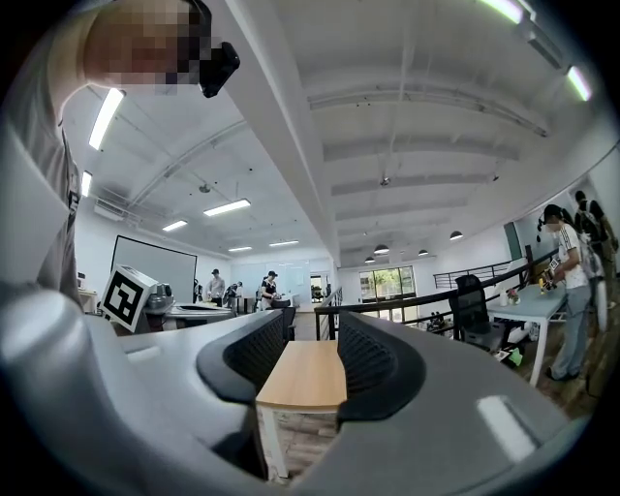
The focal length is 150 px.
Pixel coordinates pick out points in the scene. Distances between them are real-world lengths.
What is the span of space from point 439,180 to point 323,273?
17.507 ft

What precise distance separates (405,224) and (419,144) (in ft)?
14.634

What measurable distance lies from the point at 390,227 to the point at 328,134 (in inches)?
205.49

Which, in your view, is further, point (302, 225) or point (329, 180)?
point (302, 225)

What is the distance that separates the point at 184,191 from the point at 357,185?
484.0 cm

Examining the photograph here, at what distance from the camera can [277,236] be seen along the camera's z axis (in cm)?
665.8

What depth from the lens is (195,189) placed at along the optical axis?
3.208 m

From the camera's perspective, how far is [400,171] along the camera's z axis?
10.644ft

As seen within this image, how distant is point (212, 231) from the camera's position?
5803 millimetres

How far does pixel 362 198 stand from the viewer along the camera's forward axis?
171.17 inches

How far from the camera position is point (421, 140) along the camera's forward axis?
2186 millimetres

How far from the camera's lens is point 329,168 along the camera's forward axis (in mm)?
3170

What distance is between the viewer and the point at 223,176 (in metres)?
3.019

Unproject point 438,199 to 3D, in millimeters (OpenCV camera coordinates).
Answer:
(4684, -1610, 4237)

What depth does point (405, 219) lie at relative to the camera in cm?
557.0

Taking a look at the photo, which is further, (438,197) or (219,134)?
(438,197)

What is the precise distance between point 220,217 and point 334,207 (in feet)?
13.585

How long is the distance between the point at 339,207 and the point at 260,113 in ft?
14.527

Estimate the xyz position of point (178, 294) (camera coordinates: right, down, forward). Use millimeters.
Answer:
(-1873, 727, 1605)

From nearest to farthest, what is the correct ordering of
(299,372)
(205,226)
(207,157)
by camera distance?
1. (299,372)
2. (207,157)
3. (205,226)

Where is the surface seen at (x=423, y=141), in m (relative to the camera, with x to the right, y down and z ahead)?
(2.331, -2.080, 2.197)

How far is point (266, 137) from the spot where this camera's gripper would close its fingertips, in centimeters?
108.4

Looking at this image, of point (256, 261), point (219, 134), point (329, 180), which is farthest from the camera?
point (256, 261)

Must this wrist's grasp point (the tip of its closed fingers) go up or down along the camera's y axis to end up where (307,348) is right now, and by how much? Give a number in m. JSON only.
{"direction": "down", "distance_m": 0.809}

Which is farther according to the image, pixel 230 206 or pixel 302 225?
pixel 302 225

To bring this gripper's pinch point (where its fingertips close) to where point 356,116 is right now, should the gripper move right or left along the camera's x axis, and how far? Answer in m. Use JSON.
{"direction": "right", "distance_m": 0.770}

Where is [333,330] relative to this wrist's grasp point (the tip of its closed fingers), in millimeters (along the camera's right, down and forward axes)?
(256, 885, 1308)
